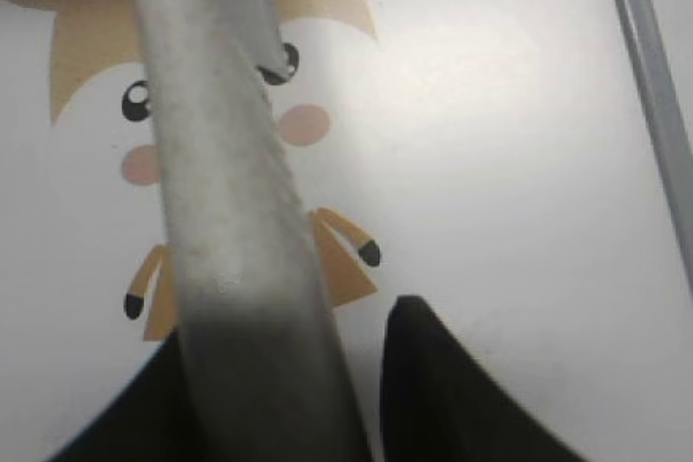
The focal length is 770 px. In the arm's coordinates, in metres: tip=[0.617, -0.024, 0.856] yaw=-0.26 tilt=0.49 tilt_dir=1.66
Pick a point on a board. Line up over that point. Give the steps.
Board: pixel (516, 89)
Where the gripper would land: (306, 362)
Error right in the picture ≈ 0.041 m
Error up in the picture ≈ 0.056 m
Picture right, in the arm's axes = (cos(yaw), sin(yaw)) = (cos(-0.26), sin(-0.26)) = (0.966, -0.257)
Picture up, in the arm's axes = (-sin(yaw), cos(yaw)) = (0.257, 0.966)
Move = error right * picture right + error up * picture up = 0.041 * (0.966, -0.257) + 0.056 * (0.257, 0.966) = (0.054, 0.044) m
Target = tip + move = (0.617, -0.024) + (0.054, 0.044) = (0.671, 0.020) m
Distance to move = sqrt(0.054^2 + 0.044^2) = 0.070 m
Already lined up (within 0.02 m)? 0.070 >= 0.02, so no
